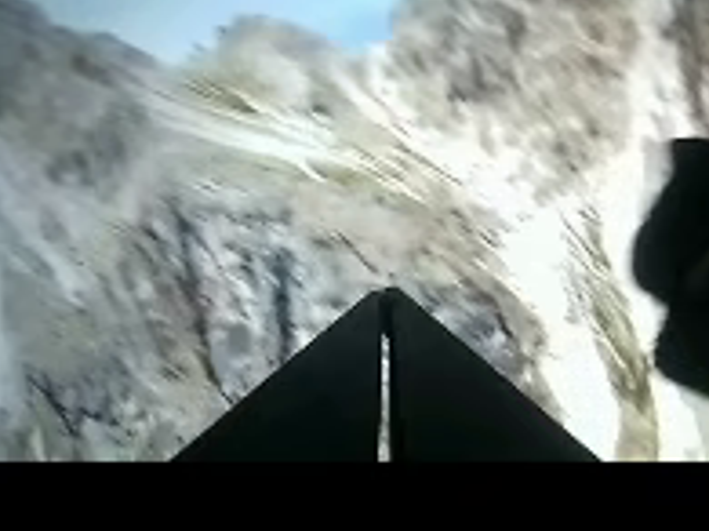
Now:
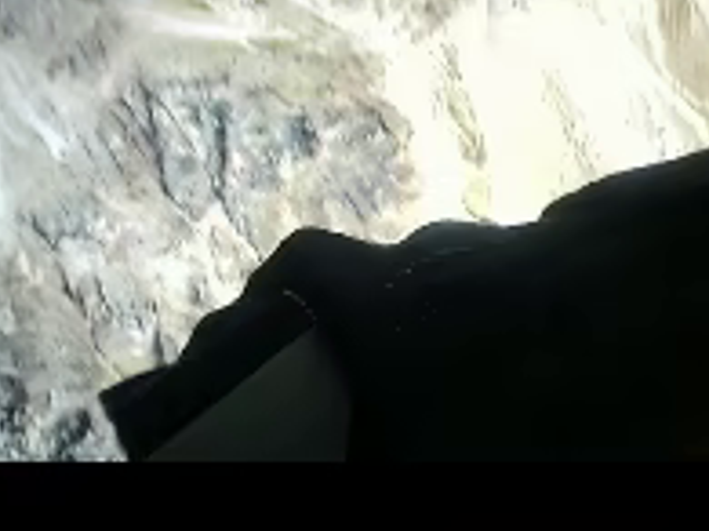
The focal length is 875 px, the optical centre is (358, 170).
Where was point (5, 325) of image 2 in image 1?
out of view
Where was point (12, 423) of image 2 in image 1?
out of view
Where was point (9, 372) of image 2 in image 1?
out of view
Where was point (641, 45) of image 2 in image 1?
out of view
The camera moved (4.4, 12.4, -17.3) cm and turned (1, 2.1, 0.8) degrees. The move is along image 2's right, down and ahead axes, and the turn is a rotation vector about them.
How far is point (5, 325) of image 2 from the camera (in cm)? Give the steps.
Match in image 1: out of view, so can't triangulate
Depth: about 65.4 cm
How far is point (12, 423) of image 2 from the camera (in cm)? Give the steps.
Match in image 1: out of view, so can't triangulate
Depth: about 62.8 cm
